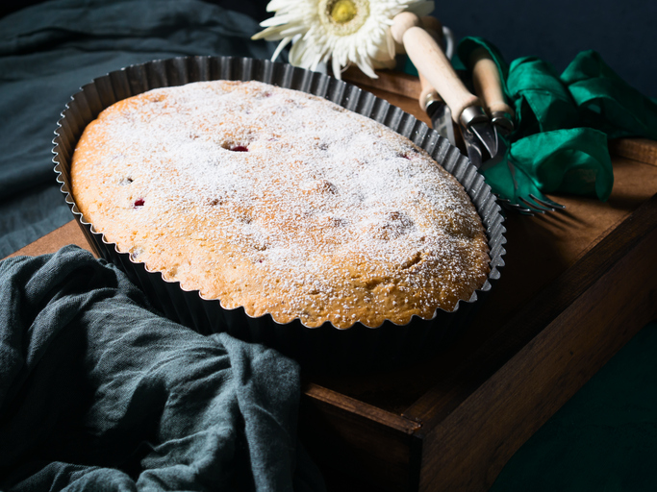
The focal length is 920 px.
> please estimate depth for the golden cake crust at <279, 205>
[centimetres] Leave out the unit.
53.0
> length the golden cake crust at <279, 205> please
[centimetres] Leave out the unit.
24.9
